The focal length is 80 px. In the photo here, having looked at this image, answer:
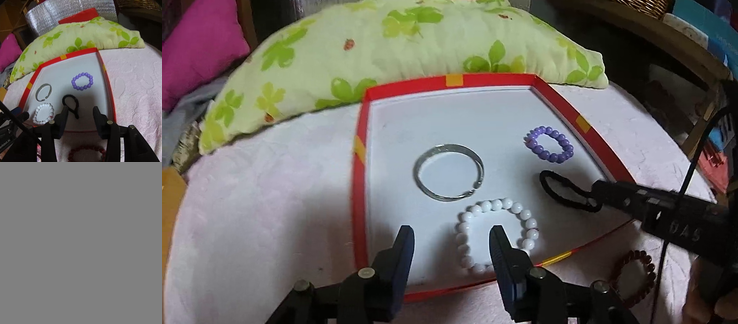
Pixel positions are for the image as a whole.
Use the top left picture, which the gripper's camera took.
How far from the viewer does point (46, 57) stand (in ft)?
1.050

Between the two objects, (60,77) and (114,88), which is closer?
(114,88)

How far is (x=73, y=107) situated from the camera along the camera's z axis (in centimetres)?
15.8

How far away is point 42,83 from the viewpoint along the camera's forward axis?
0.830 ft

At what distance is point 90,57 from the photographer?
27.4 cm

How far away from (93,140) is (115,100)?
9.5 cm

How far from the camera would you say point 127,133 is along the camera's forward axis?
58 millimetres

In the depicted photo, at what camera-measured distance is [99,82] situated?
186 mm

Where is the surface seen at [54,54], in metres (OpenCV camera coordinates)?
(-0.116, -0.119, 0.311)

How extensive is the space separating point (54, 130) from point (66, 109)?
1.70 inches

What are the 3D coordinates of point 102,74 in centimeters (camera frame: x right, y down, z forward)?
(5.9, -1.7, 20.0)

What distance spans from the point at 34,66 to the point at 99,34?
34.6cm

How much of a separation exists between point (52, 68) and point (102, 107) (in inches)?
9.99

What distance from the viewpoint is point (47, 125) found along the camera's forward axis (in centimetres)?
6.8

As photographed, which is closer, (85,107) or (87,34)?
(85,107)

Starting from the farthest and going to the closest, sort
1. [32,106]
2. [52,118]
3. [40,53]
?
1. [40,53]
2. [32,106]
3. [52,118]

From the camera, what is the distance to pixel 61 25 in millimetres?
441

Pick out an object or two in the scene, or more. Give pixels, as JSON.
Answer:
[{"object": "black hair tie", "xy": [71, 103]}]
